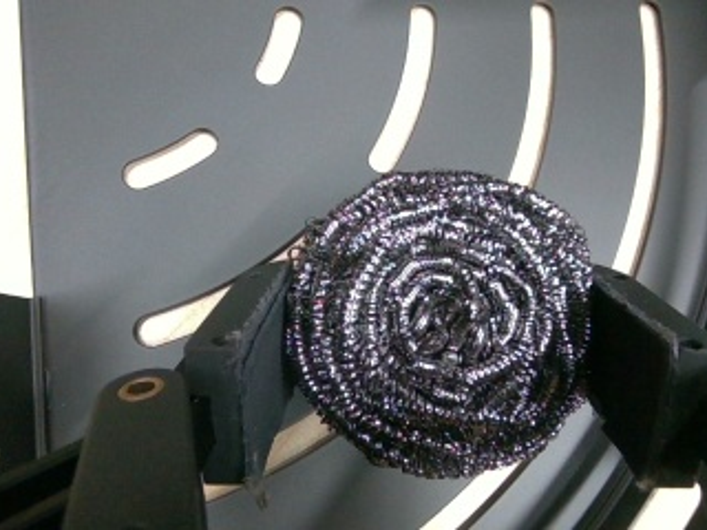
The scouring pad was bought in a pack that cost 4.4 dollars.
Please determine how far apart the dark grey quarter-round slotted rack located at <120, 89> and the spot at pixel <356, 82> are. 2.6 in.
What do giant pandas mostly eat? Giant pandas mostly eat bamboo.
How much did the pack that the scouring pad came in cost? The pack cost 4.4 dollars.
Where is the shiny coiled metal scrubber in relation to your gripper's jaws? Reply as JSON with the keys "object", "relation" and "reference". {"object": "metal scrubber", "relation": "between", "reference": "gripper jaws"}
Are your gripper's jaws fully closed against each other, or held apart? Held apart, around an object
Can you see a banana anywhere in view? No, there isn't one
